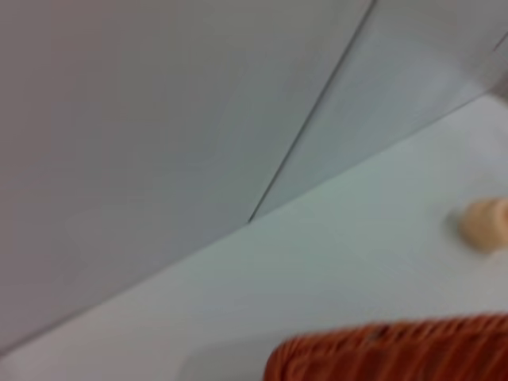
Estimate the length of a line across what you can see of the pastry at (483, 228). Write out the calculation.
Real size ~ 5.6 cm
Edge pixels: (483, 200), (483, 252)
Size in the image = 252 - 200 = 52 px
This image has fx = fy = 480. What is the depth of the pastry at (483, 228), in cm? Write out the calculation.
Depth = focal length * real size / size in the image = 480 * 5.6 / 52 = 51.7 cm
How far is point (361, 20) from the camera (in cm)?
31.4
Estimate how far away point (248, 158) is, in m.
0.35
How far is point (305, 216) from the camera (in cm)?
47.9
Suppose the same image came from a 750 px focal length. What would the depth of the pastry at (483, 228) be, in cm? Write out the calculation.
Depth = focal length * real size / size in the image = 750 * 5.6 / 52 = 80.8 cm
